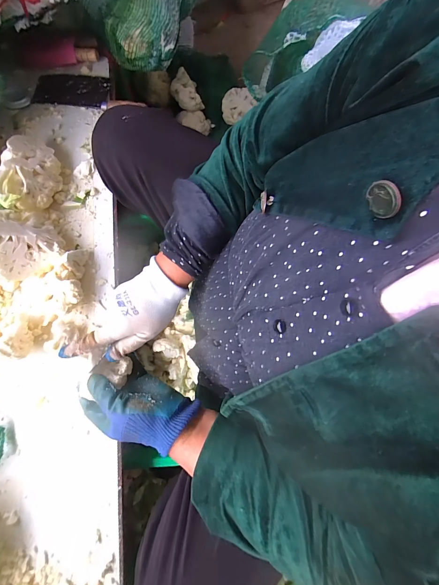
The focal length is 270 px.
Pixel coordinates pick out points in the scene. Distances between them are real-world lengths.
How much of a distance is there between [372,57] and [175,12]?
0.585 meters

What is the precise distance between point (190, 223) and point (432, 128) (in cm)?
24.9

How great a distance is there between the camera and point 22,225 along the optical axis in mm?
431

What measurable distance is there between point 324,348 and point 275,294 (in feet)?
0.183

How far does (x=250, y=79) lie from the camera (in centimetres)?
61.5

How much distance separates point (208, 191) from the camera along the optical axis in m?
0.338

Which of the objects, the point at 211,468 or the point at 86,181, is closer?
the point at 211,468

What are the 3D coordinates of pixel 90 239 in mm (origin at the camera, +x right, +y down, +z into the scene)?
(-266, -111, 517)

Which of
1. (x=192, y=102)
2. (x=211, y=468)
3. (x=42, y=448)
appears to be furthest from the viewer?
(x=192, y=102)

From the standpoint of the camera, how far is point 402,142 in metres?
0.171

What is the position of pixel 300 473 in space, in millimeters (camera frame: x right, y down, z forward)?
(67, 153, 265)

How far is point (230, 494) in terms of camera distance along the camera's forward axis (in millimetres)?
332

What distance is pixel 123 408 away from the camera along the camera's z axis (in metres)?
0.338

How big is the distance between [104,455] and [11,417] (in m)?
0.191

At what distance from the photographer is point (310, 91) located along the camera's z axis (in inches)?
9.00

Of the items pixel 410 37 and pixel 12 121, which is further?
pixel 12 121

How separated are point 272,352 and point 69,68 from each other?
751mm

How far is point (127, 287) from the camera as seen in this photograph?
0.378 m

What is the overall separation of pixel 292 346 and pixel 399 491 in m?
0.101

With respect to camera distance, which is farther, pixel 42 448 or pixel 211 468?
pixel 42 448

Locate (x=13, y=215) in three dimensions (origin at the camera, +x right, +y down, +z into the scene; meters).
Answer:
(-0.378, -0.142, 0.442)

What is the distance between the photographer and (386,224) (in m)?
0.176

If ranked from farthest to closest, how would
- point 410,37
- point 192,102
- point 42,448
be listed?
1. point 192,102
2. point 42,448
3. point 410,37
